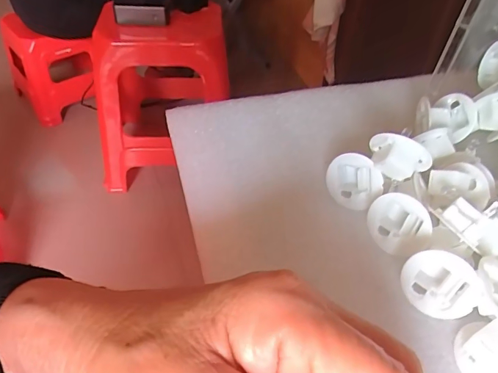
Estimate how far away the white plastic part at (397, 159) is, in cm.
21.6
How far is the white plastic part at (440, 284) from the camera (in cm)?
19.5
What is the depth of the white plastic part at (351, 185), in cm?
23.7
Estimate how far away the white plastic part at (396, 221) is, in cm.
21.6
